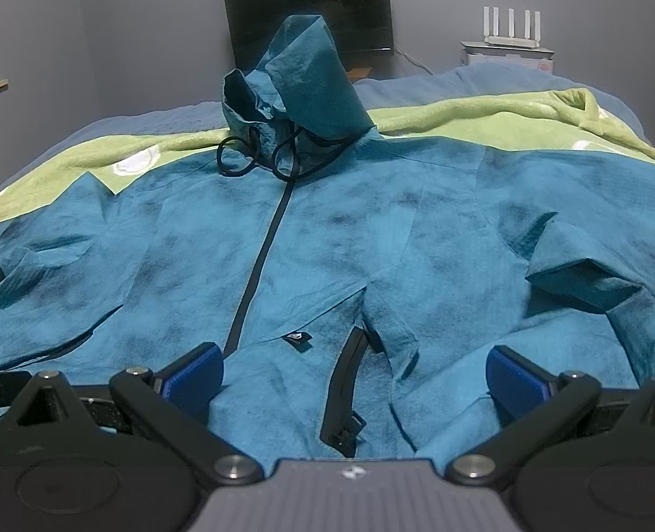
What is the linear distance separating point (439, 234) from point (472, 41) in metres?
1.72

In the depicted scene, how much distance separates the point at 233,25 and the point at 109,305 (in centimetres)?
178.0

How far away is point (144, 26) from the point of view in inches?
72.81

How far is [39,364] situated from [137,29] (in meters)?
2.28

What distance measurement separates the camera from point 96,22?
1837 mm

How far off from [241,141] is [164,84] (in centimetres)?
180.8

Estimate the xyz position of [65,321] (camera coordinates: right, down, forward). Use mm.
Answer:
(-307, 66, 394)

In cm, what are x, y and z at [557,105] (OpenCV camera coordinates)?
(41.3, -28.9, 59.9)

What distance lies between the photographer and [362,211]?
0.47 m

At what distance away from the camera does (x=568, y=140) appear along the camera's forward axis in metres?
0.50

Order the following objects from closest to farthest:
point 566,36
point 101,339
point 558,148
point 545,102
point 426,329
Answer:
point 426,329
point 101,339
point 558,148
point 545,102
point 566,36

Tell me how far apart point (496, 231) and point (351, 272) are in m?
0.15

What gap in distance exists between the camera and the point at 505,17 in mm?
1497

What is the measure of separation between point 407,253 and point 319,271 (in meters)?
0.09

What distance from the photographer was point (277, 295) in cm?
38.5

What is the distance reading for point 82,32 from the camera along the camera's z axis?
183.3 cm

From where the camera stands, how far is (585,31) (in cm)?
137.2

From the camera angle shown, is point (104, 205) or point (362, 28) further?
point (362, 28)

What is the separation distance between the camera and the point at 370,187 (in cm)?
52.1

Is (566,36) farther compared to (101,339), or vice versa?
(566,36)

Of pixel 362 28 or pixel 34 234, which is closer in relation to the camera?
pixel 34 234

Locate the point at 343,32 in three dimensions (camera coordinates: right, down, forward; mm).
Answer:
(63, -1090, 1654)

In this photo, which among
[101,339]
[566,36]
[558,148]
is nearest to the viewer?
[101,339]
